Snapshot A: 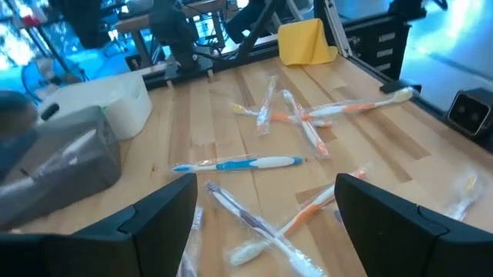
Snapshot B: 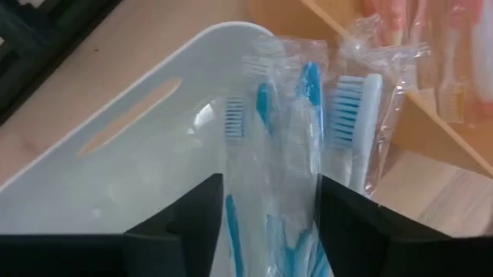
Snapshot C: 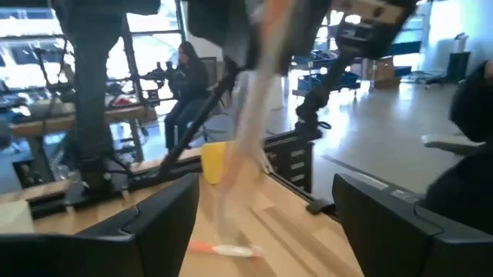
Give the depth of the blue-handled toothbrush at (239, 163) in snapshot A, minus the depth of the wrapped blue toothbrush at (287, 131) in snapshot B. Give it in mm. 256 mm
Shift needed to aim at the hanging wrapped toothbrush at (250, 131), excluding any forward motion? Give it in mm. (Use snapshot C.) 9 mm to the left; 22 mm up
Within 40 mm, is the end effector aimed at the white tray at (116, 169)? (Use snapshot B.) Nope
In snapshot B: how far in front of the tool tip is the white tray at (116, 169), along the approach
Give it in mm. Around 53 mm
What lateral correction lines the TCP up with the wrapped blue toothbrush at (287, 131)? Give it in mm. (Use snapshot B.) 5 mm to the right
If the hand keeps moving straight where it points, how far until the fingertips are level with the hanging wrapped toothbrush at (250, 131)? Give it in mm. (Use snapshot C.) Around 7 mm
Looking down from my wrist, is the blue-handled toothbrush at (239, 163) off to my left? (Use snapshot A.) Yep
